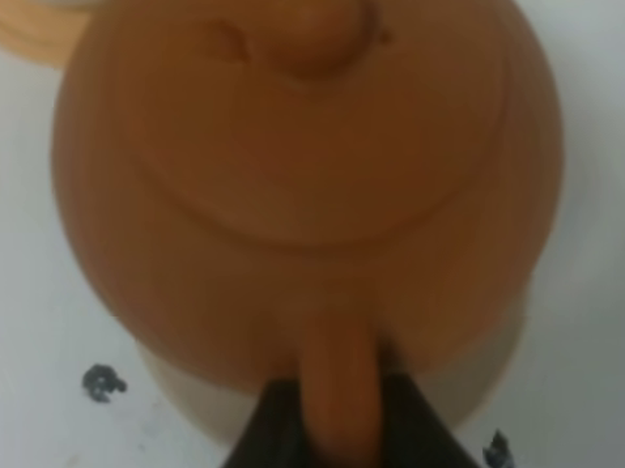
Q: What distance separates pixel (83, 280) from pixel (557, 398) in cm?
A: About 13.5 cm
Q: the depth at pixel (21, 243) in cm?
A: About 20.7 cm
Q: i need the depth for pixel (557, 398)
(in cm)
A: About 22.4 cm
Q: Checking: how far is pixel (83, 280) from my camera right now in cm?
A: About 20.8 cm
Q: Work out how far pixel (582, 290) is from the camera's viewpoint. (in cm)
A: About 22.9 cm
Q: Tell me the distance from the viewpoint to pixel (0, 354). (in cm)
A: About 20.3 cm
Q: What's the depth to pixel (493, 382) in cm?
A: About 20.9 cm
